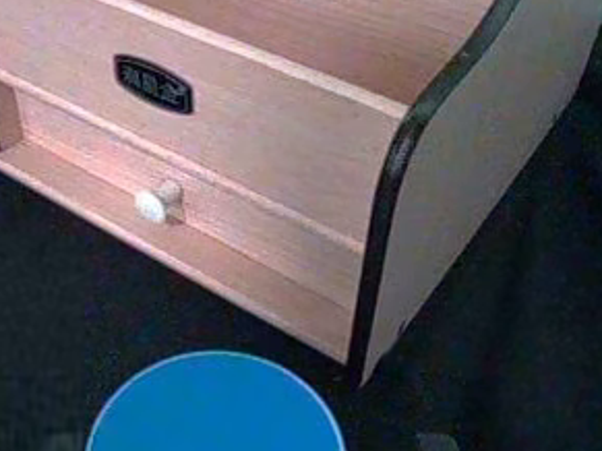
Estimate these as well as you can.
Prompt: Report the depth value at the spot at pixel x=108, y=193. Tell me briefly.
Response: 29.3 centimeters from the camera.

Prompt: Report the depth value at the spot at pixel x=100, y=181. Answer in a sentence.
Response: The depth is 29.6 centimeters.

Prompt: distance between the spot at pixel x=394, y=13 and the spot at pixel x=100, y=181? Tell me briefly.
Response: Roughly 12.3 centimeters in a straight line.

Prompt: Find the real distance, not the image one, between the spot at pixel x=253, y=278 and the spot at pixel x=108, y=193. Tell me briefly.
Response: Just about 6.7 centimeters.

